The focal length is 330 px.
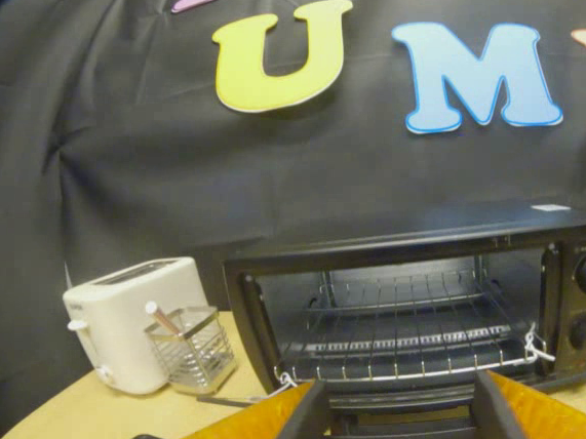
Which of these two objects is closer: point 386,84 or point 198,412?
point 198,412

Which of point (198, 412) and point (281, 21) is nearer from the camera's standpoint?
point (198, 412)

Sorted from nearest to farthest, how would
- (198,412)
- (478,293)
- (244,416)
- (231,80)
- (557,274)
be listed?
(244,416) → (557,274) → (198,412) → (478,293) → (231,80)

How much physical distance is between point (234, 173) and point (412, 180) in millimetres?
378

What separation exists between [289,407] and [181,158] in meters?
0.717

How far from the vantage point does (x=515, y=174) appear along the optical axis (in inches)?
21.75

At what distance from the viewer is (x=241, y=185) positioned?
709 mm

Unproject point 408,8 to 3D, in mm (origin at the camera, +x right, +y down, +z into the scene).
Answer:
(229, -595, 614)

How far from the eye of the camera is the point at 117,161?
788mm

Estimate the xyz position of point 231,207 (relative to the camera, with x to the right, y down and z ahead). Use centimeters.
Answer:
(-13.7, -3.0, 71.7)

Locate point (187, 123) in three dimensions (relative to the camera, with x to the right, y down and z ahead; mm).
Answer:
(-266, -253, 733)

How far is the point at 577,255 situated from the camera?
0.620 ft

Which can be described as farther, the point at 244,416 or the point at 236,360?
the point at 236,360

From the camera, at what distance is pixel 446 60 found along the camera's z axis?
1.939ft

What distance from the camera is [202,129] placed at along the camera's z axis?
2.370ft

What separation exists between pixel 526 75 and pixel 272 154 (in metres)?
0.611

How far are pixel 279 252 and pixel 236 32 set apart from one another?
748 mm

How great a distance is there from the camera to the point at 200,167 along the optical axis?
72.9 centimetres

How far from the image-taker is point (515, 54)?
541 mm

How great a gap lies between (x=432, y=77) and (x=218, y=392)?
77.0cm

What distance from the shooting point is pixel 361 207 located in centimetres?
65.2

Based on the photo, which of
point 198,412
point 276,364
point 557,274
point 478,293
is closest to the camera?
point 557,274

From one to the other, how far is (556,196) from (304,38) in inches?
28.01
